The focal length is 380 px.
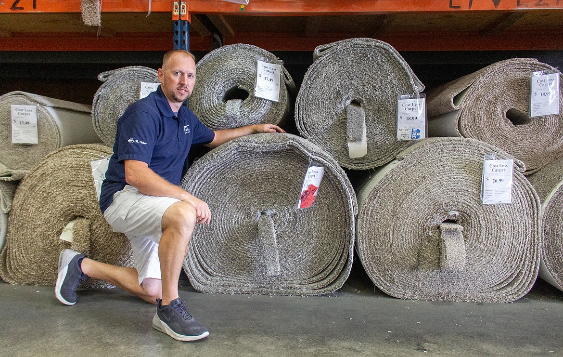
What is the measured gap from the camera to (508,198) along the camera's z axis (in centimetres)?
130

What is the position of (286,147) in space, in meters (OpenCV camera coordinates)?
(0.02, -0.10, 1.28)

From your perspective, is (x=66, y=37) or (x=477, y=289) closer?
(x=477, y=289)

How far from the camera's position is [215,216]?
1.39 meters

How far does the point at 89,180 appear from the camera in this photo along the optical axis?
1409 mm

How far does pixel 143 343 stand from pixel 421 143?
1.07 metres

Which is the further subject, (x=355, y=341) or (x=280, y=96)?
(x=280, y=96)

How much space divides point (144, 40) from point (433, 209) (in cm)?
159

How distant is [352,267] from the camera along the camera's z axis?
67.0 inches

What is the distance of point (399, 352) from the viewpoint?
3.26ft

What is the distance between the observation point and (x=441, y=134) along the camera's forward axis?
5.02 ft

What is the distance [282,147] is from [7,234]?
1104 mm

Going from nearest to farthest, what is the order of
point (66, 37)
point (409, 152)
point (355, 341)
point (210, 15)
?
point (355, 341) → point (409, 152) → point (210, 15) → point (66, 37)

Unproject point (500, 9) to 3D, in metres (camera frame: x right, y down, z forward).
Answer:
(0.79, -0.61, 1.38)

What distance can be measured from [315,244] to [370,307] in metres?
0.28

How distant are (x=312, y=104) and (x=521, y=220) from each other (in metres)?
0.83

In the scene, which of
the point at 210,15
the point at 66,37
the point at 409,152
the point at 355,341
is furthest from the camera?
the point at 66,37

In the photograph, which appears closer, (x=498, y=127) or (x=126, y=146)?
(x=126, y=146)

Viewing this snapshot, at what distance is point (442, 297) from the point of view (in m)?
1.35

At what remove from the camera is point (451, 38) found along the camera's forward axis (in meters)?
1.84

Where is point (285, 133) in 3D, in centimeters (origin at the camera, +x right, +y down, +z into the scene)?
(1, -16, 134)

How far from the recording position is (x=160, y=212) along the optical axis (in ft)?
3.62

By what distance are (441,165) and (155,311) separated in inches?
41.9
